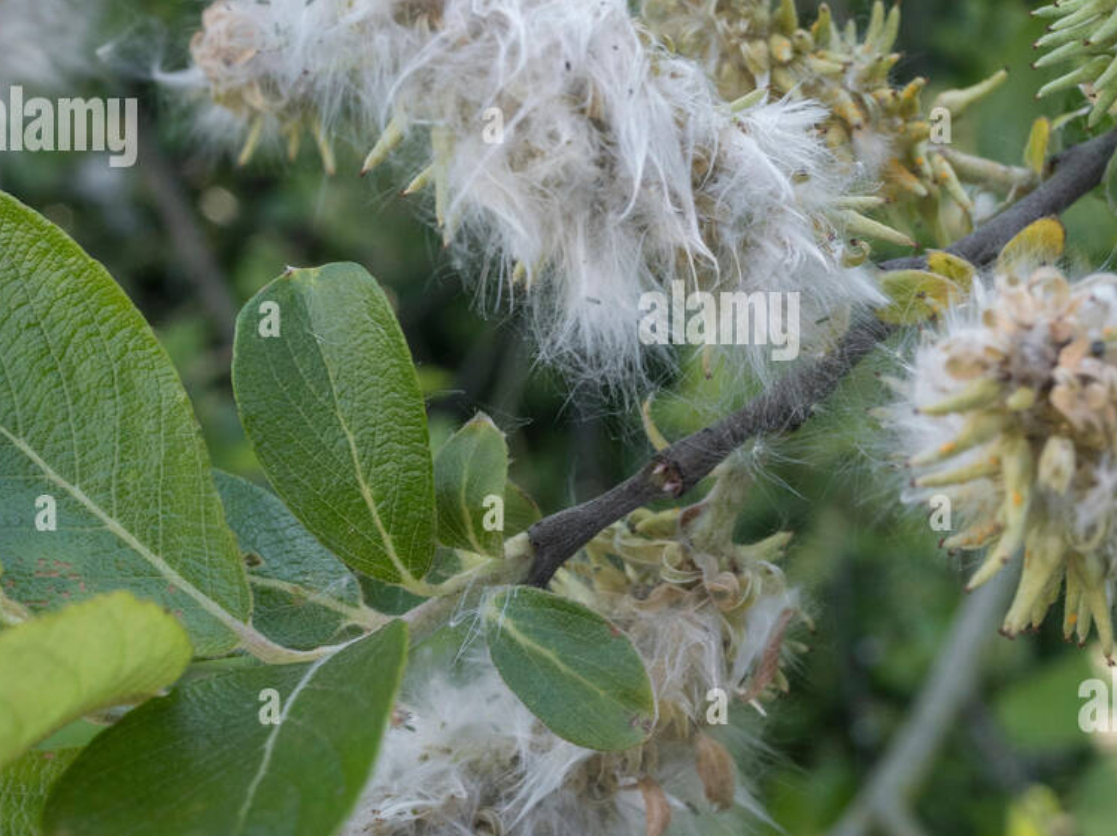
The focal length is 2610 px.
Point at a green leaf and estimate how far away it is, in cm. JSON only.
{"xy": [234, 762], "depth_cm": 19.9}
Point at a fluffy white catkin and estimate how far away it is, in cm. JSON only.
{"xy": [504, 67], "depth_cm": 20.5}
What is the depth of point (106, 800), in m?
0.196
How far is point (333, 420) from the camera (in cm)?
22.3
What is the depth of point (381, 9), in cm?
20.7
